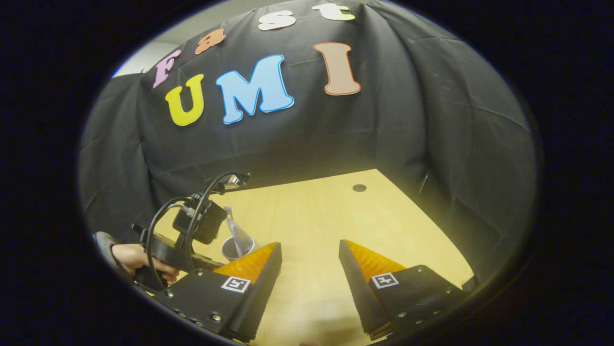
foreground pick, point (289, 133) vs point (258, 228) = point (258, 228)
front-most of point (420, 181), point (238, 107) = point (238, 107)
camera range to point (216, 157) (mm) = 687
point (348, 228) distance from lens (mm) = 368
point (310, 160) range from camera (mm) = 664
